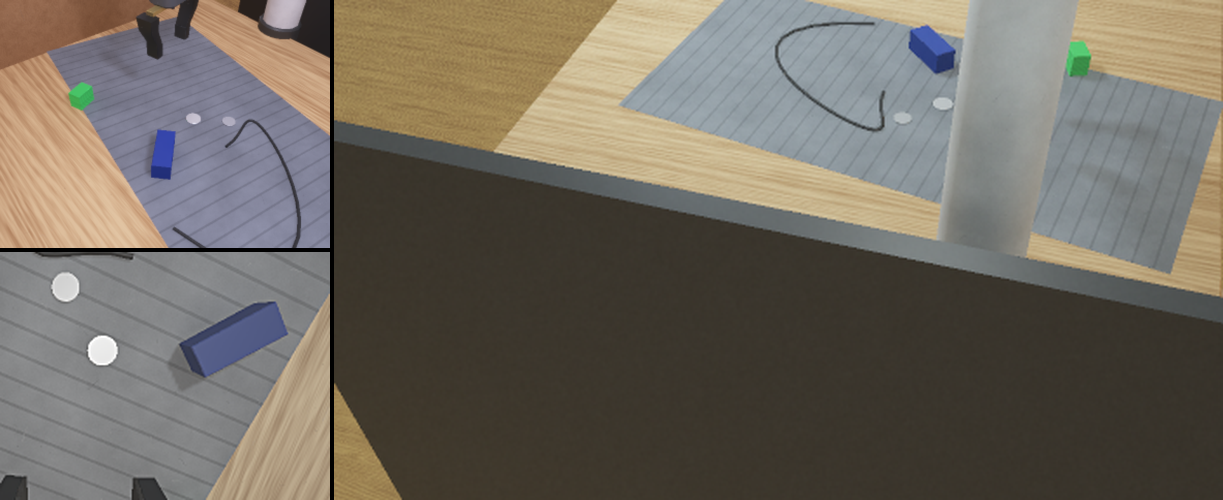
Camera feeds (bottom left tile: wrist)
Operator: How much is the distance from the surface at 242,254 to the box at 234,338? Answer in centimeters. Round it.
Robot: 7 cm
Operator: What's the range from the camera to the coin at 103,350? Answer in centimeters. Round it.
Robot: 24 cm
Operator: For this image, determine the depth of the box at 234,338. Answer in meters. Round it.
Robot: 0.24 m
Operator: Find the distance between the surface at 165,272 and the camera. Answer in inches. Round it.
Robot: 10 in
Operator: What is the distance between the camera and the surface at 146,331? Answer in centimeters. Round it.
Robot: 25 cm
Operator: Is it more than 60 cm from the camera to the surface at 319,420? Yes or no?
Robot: no
